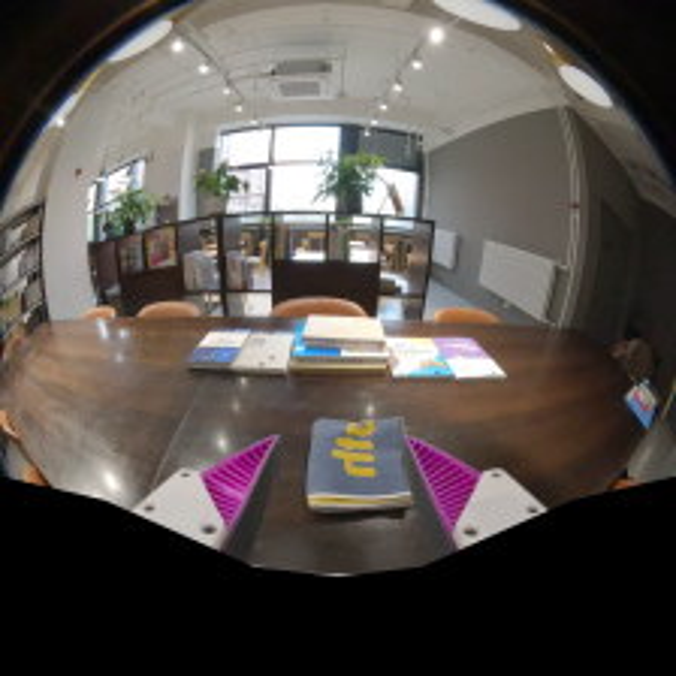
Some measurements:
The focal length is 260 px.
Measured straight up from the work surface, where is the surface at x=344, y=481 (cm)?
3.6

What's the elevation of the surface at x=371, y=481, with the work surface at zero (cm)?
3.1

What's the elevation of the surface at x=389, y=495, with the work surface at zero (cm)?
1.8

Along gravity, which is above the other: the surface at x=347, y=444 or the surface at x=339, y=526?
surface at x=347, y=444

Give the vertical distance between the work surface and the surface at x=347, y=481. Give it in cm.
3.5

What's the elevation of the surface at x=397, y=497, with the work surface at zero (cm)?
1.5

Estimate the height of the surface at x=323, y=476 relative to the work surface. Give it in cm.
3.9

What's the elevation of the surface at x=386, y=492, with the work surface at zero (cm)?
2.0

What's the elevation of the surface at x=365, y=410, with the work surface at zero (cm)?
0.0

